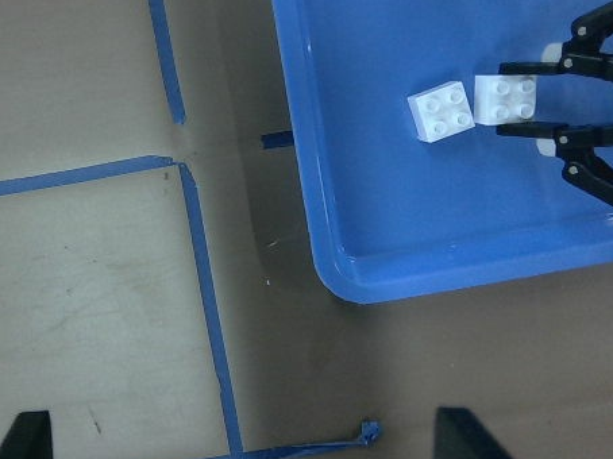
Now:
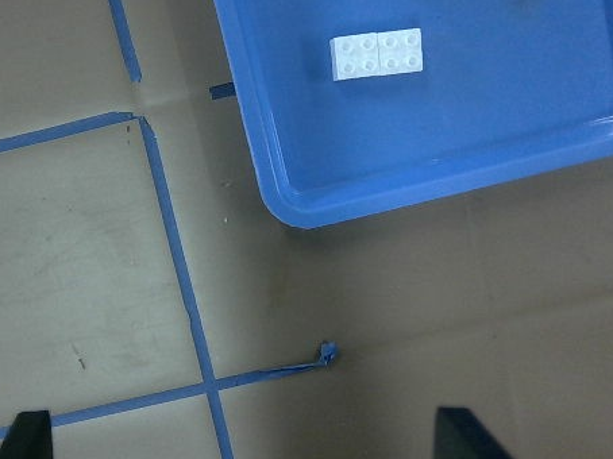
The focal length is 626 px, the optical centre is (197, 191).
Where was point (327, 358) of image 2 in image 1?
[368, 437]
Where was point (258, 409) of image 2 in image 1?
out of view
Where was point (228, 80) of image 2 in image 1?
[286, 128]
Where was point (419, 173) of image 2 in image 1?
[490, 247]
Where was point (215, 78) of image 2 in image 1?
[270, 125]
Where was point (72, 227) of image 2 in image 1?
[96, 280]
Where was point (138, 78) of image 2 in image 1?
[181, 120]
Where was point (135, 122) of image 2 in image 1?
[175, 168]
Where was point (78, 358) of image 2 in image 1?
[94, 421]
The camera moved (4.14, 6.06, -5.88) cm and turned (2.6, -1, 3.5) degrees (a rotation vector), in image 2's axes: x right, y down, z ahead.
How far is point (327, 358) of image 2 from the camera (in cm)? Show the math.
Match in image 1: (368, 437)
Lens distortion: small
With the camera's turn undone = (368, 437) rotated by (-2.6, 1, -3.5) degrees = (399, 460)
Shift in y = 460 - 358 = 102 px
Pixels from centre = 460 - 191 = 269 px
Depth = (focal length * move down - pixels from centre * move ahead) / shift = (626 * 6.06 - 269 * (-5.88)) / 102 = (3793.56 - (-1581.72)) / 102 = 5375.28 / 102 = 52.7 cm
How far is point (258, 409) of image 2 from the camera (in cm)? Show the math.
Match in image 1: out of view, so can't triangulate
Estimated depth: about 53.2 cm
